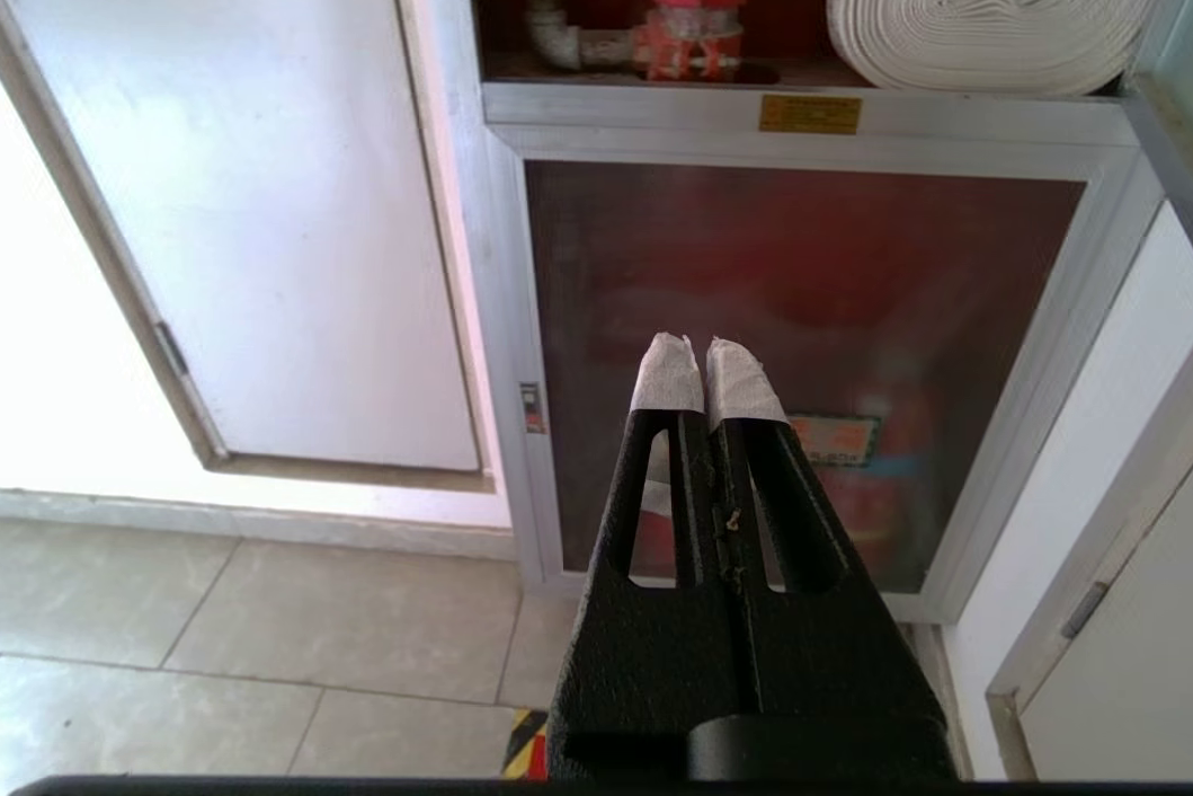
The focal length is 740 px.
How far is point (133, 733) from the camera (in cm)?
120.8
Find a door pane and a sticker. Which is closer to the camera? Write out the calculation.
Door pane: at (867, 273), depth ≈ 79.8 cm
Sticker: at (793, 112), depth ≈ 69.6 cm
Depths: 69.6 < 79.8
Closer: sticker
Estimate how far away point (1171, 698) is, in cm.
69.7
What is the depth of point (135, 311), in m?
1.199
